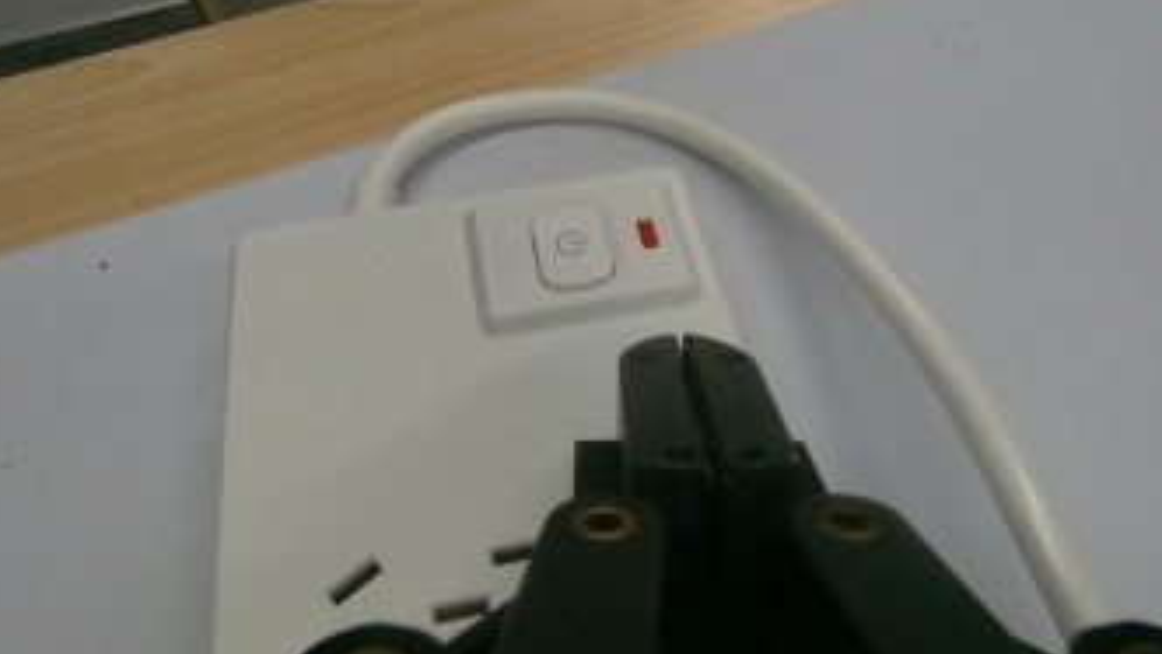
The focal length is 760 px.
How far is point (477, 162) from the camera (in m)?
0.183
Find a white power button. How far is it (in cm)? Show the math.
Position in the image: (568, 229)
Edge pixels: (538, 254), (607, 239)
Apparent size = sqrt((607 - 538)^2 + (254 - 239)^2) = 71 px
Real size ≈ 1.2 cm
Depth = focal length * real size / apparent size = 760 * 1.2 / 71 = 12.8 cm
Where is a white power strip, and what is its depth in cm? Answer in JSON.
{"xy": [439, 320], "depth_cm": 13.1}
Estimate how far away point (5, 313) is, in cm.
16.1
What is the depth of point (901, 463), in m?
0.144
